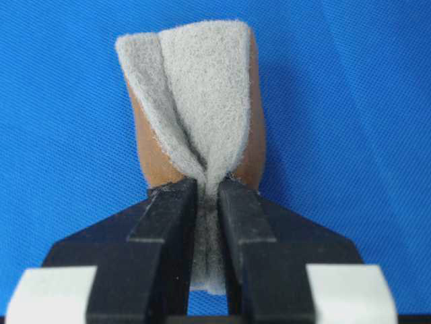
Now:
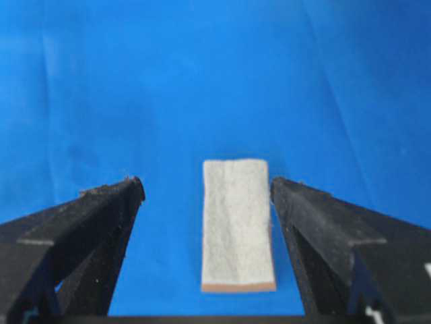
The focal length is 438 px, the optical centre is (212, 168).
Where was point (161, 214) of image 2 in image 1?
out of view
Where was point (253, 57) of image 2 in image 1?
out of view
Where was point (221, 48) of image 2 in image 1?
out of view
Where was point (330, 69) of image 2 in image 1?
out of view
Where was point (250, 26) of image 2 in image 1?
out of view
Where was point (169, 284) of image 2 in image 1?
out of view
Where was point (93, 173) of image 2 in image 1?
out of view
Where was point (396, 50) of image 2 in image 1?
out of view
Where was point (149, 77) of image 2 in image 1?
out of view
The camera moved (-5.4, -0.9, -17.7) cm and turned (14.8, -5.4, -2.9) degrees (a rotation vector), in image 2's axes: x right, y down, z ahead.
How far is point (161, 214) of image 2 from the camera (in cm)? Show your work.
Same point in image 1: out of view, so can't triangulate
Estimated depth ≈ 38.3 cm
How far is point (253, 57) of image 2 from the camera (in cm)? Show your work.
Same point in image 1: out of view, so can't triangulate
Estimated depth ≈ 45.2 cm
